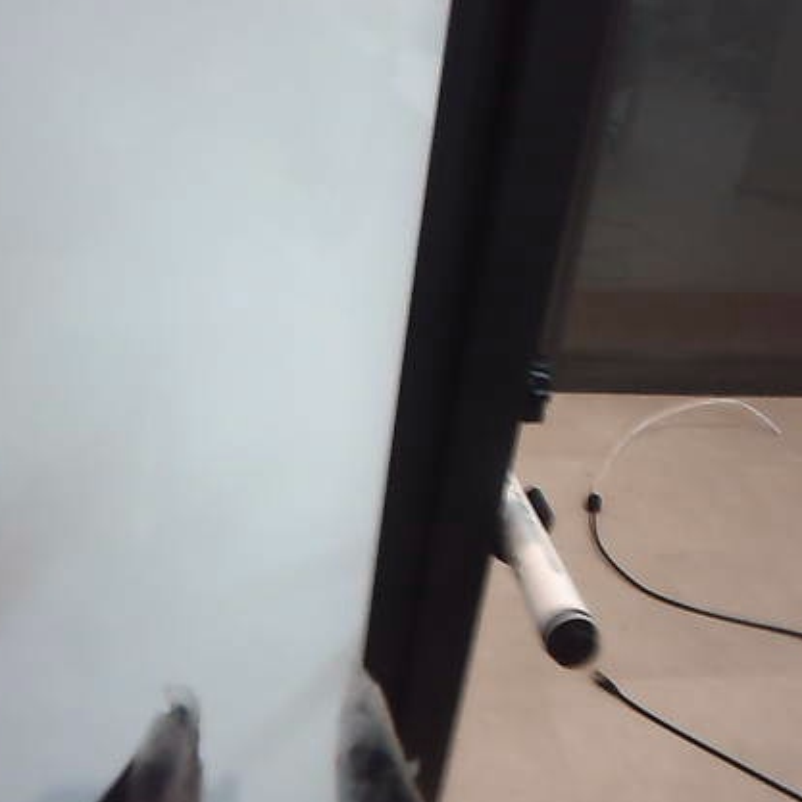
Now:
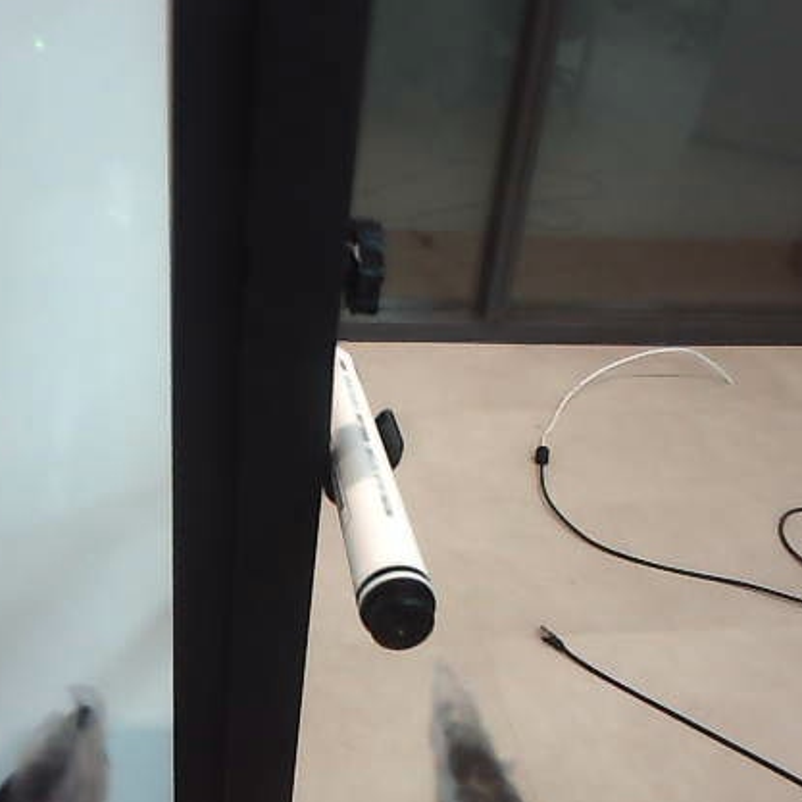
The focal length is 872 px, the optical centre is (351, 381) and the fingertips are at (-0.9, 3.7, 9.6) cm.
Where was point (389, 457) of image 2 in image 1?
[544, 524]
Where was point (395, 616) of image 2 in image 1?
[567, 642]
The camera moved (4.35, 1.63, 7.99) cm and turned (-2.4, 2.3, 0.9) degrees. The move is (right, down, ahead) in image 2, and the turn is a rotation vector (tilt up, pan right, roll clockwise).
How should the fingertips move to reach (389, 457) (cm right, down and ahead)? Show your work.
Match in image 1: (544, 524)
Lens distortion: small
Corrected for the turn = (544, 524) rotated by (2.4, -2.3, -0.9) degrees = (508, 483)
Parallax in x = 508 - 389 = 119 px
Pixels from centre = 508 - 351 = 157 px
Depth = (focal length * move right - pixels from centre * move ahead) / parallax = (872 * 4.35 - 157 * 7.99) / 119 = (3793.2 - 1254.43) / 119 = 2538.77 / 119 = 21.3 cm
Right of the camera = (x - centre x) * depth / focal length = (389 - 351) * 21.3 / 872 = 0.9 cm
Down from the camera = (y - centre y) * depth / focal length = (457 - 381) * 21.3 / 872 = 1.9 cm
Offset = (right, down, depth) - fingertips = (0.9, 1.9, 21.3) - (-0.9, 3.7, 9.6) = (1.8, -1.8, 11.7) cm
Between the fingers? no
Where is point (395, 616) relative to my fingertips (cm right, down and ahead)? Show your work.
Match in image 1: (567, 642)
Lens distortion: small
Corrected for the turn = (567, 642) rotated by (2.4, -2.3, -0.9) degrees = (532, 597)
Parallax in x = 532 - 395 = 137 px
Pixels from centre = 532 - 351 = 181 px
Depth = (focal length * move right - pixels from centre * move ahead) / parallax = (872 * 4.35 - 181 * 7.99) / 137 = (3793.2 - 1446.19) / 137 = 2347.01 / 137 = 17.1 cm
Right of the camera = (x - centre x) * depth / focal length = (395 - 351) * 17.1 / 872 = 0.9 cm
Down from the camera = (y - centre y) * depth / focal length = (616 - 381) * 17.1 / 872 = 4.6 cm
Offset = (right, down, depth) - fingertips = (0.9, 4.6, 17.1) - (-0.9, 3.7, 9.6) = (1.8, 0.9, 7.5) cm
Between the fingers? no
